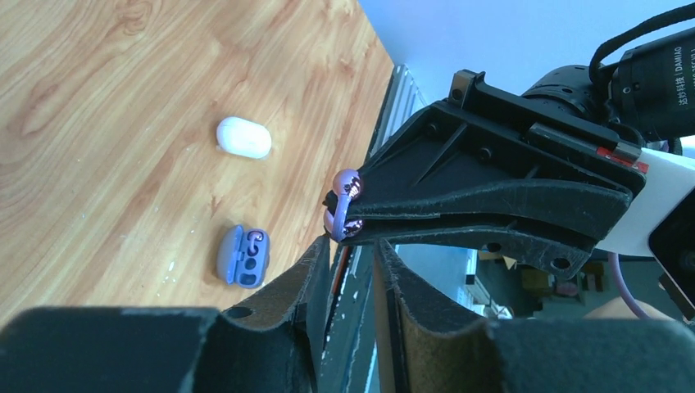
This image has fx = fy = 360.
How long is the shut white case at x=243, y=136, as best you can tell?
About 64mm, I think.
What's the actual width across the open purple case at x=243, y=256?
51mm or so.
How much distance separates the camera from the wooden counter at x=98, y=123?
Roughly 292mm from the viewpoint.
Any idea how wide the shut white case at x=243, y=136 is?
It measures about 40mm.
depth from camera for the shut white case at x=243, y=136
The shut white case at x=243, y=136 sits about 383mm away.
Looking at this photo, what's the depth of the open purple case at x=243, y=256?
About 375mm.
